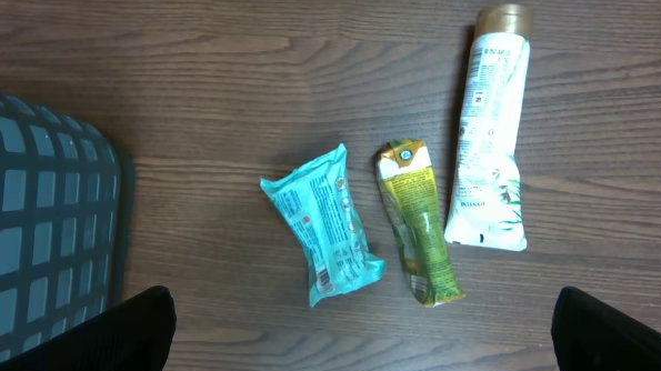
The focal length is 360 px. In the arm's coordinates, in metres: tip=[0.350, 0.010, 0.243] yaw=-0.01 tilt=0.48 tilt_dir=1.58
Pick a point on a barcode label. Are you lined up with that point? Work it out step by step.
Barcode label: at (324, 284)
Where the gripper would land: (357, 224)
Offset right in the picture ≈ -0.028 m
Offset up in the picture ≈ -0.054 m
Picture right, in the arm's axes = (cos(yaw), sin(yaw)) = (cos(-0.01), sin(-0.01)) = (1.000, -0.010)
Picture up, in the arm's axes = (-sin(yaw), cos(yaw)) = (0.010, 1.000)
Move = offset right × picture right + offset up × picture up = -0.028 × (1.000, -0.010) + (-0.054) × (0.010, 1.000) = (-0.029, -0.054) m
Goal = tip + move = (0.350, 0.010) + (-0.029, -0.054) = (0.321, -0.044) m
Distance to move = √((-0.029)² + (-0.054)²) = 0.061 m
Lined up (within 0.02 m)? 0.061 ≥ 0.02, so no
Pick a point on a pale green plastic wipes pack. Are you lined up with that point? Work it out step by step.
Pale green plastic wipes pack: at (309, 196)
Where the gripper would land: (357, 224)
Offset right in the picture ≈ -0.042 m
Offset up in the picture ≈ 0.025 m
Picture right, in the arm's axes = (cos(yaw), sin(yaw)) = (cos(-0.01), sin(-0.01)) = (1.000, -0.010)
Picture up, in the arm's axes = (-sin(yaw), cos(yaw)) = (0.010, 1.000)
Move = offset right × picture right + offset up × picture up = -0.042 × (1.000, -0.010) + 0.025 × (0.010, 1.000) = (-0.042, 0.025) m
Goal = tip + move = (0.350, 0.010) + (-0.042, 0.025) = (0.308, 0.035) m
Distance to move = √((-0.042)² + 0.025²) = 0.049 m
Lined up (within 0.02 m)? 0.049 ≥ 0.02, so no
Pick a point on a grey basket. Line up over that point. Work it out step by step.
Grey basket: at (60, 163)
Where the gripper would land: (357, 224)
Offset right in the picture ≈ -0.200 m
Offset up in the picture ≈ 0.046 m
Picture right, in the arm's axes = (cos(yaw), sin(yaw)) = (cos(-0.01), sin(-0.01)) = (1.000, -0.010)
Picture up, in the arm's axes = (-sin(yaw), cos(yaw)) = (0.010, 1.000)
Move = offset right × picture right + offset up × picture up = -0.200 × (1.000, -0.010) + 0.046 × (0.010, 1.000) = (-0.200, 0.048) m
Goal = tip + move = (0.350, 0.010) + (-0.200, 0.048) = (0.150, 0.058) m
Distance to move = √((-0.200)² + 0.048²) = 0.206 m
Lined up already (within 0.02 m)? 0.206 ≥ 0.02, so no
